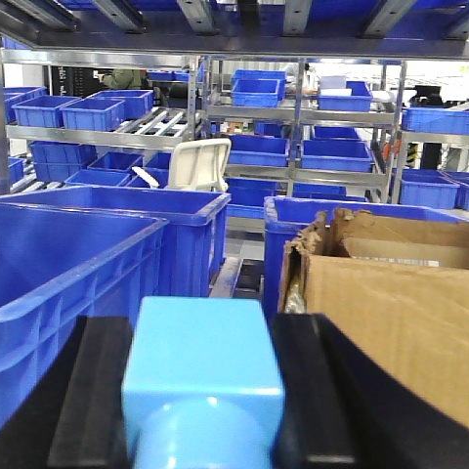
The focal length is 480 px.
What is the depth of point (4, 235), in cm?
70.1
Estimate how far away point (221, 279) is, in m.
0.90
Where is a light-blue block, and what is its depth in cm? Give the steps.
Location: (203, 395)
Edges: (123, 383), (281, 383)
Apparent span = 281 − 123 = 158 px
True span ≈ 2.9 cm
Distance = focal length × true span / apparent span = 480 × 2.9 / 158 = 8.8 cm
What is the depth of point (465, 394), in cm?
32.0
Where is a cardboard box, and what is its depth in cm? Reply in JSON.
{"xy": [427, 308], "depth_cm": 32.4}
